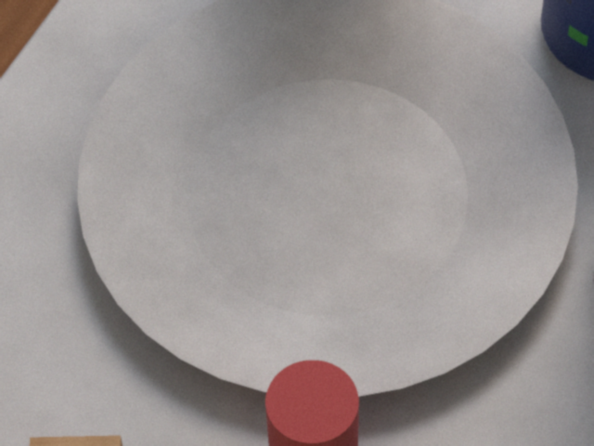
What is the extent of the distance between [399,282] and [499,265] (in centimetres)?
4.1

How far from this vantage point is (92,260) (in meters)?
0.842

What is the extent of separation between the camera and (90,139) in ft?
2.795

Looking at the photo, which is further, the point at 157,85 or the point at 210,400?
the point at 157,85

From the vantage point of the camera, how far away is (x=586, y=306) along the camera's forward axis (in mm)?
826

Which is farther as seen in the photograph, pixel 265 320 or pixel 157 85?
pixel 157 85

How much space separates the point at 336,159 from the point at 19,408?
0.169 metres

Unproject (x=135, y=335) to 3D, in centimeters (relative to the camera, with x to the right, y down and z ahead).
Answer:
(-6.5, 4.5, 82.3)

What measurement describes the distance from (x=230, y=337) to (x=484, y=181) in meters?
0.129

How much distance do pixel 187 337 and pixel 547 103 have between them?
18.3cm

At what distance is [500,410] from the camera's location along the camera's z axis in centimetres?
80.2

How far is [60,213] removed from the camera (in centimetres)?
85.4

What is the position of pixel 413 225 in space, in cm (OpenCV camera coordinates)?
(4.8, 0.1, 84.3)

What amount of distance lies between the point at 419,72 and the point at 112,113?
13.2 cm

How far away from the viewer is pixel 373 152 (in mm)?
862

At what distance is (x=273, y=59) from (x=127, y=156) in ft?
0.262

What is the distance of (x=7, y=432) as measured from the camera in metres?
0.801

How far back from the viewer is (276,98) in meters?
0.878

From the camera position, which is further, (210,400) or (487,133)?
(487,133)

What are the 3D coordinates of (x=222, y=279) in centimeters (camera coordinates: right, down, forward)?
(-3.0, 2.3, 83.1)

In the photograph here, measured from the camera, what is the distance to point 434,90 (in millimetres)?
874
